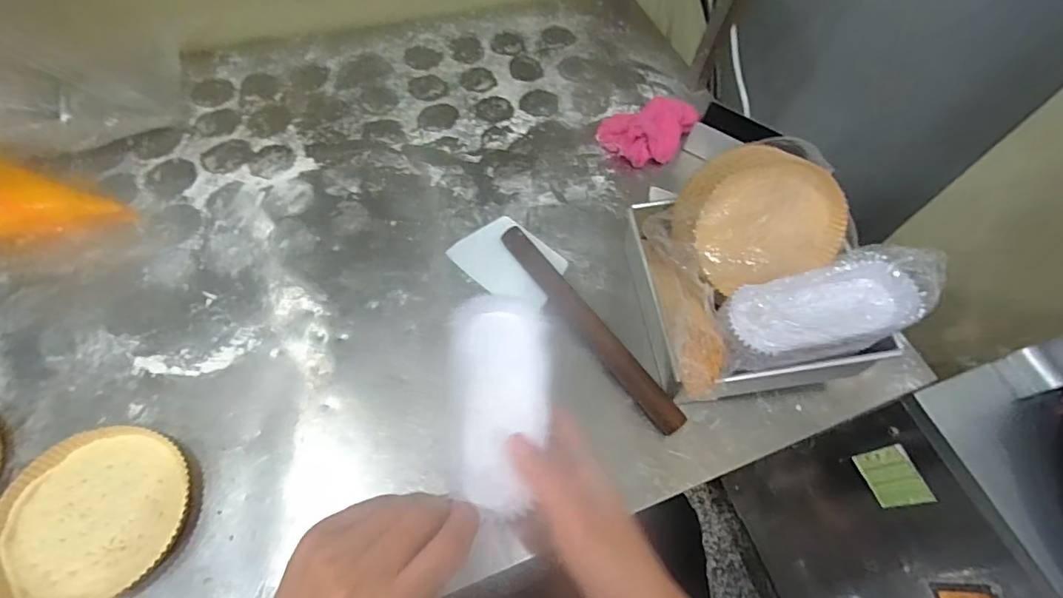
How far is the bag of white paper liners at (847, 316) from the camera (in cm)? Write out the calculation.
Endpoints: (726, 344), (946, 269)
Real size ≈ 20.2 cm
Size in the image = sqrt((946 - 726)^2 + (344 - 269)^2) = 232 px
Focal length ≈ 500 px
Depth = focal length * real size / size in the image = 500 * 20.2 / 232 = 43.5 cm
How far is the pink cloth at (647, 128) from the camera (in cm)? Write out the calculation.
Endpoints: (603, 149), (696, 110)
Real size ≈ 14.3 cm
Size in the image = sqrt((696 - 603)^2 + (149 - 110)^2) = 101 px
Depth = focal length * real size / size in the image = 500 * 14.3 / 101 = 70.8 cm
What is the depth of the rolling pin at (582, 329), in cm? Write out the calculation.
Endpoints: (504, 231), (677, 429)
Real size ≈ 28.9 cm
Size in the image = sqrt((677 - 504)^2 + (429 - 231)^2) = 263 px
Depth = focal length * real size / size in the image = 500 * 28.9 / 263 = 54.9 cm
